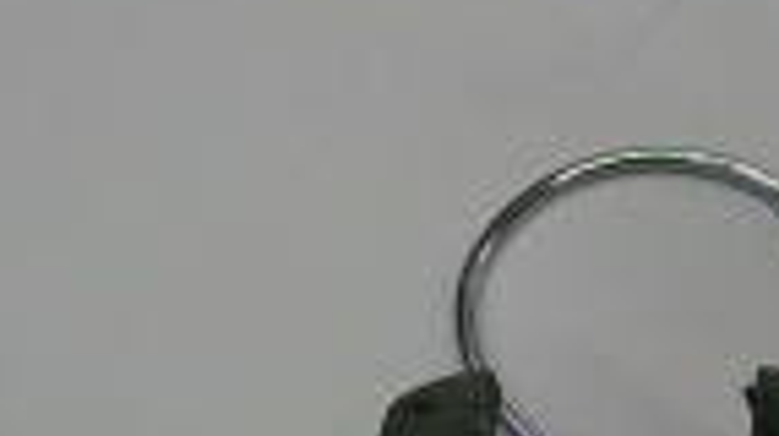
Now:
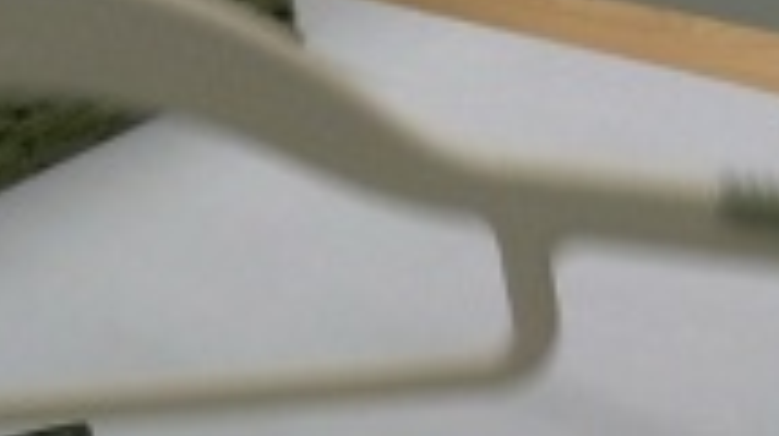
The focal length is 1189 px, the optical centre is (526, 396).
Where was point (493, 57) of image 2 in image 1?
out of view
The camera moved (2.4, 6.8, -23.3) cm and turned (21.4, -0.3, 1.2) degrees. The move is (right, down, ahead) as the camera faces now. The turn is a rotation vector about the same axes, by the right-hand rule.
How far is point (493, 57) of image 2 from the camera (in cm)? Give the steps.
In image 1: out of view, so can't triangulate
Depth by eye ≈ 51.6 cm
